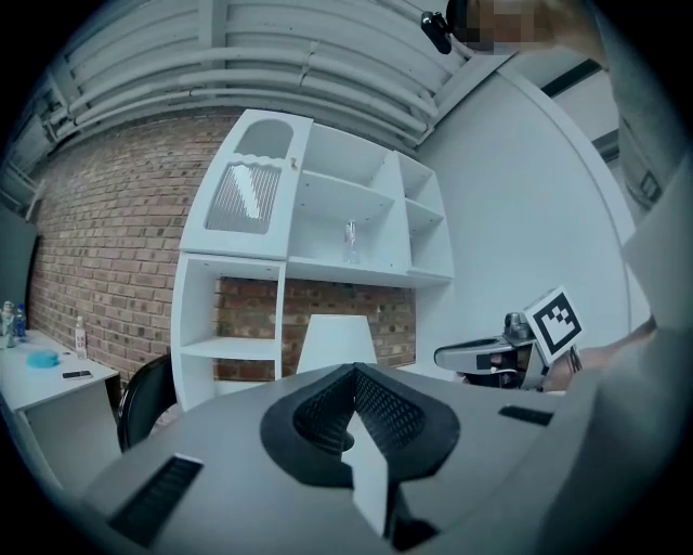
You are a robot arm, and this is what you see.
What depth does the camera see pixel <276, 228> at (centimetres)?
The camera is 41.0 cm from pixel <276, 228>.
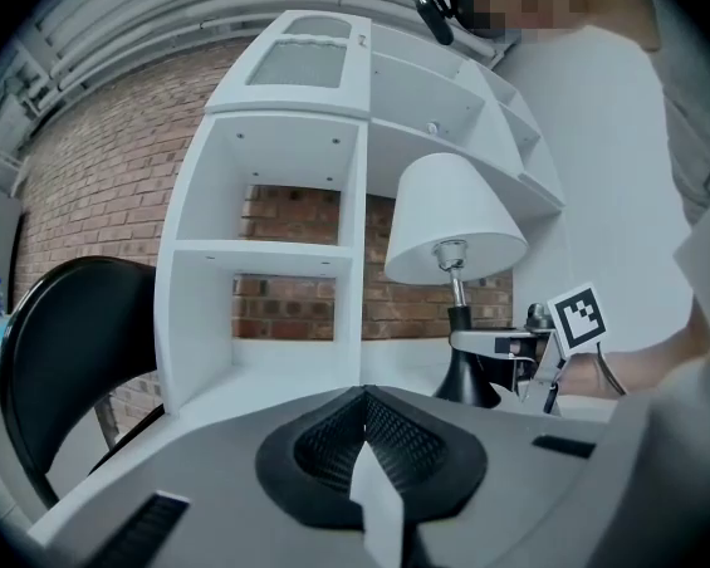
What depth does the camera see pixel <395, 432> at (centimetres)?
The camera is 7.2 cm from pixel <395, 432>.
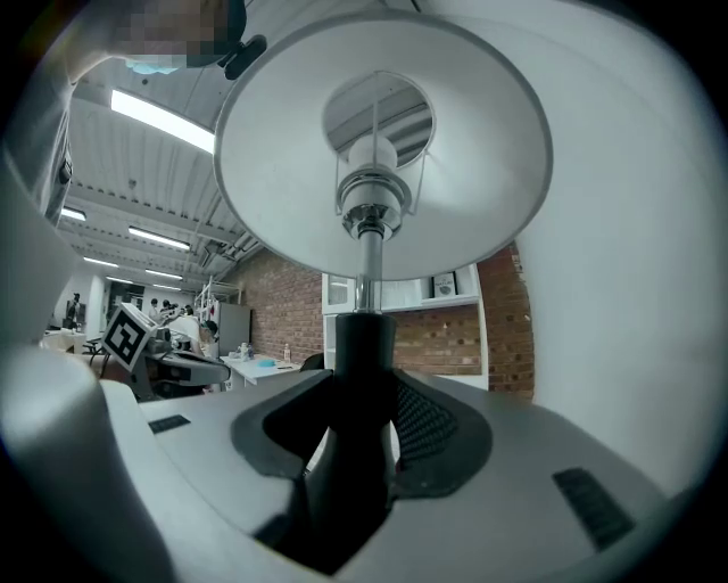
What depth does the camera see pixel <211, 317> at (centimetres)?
The camera is 217.3 cm from pixel <211, 317>.
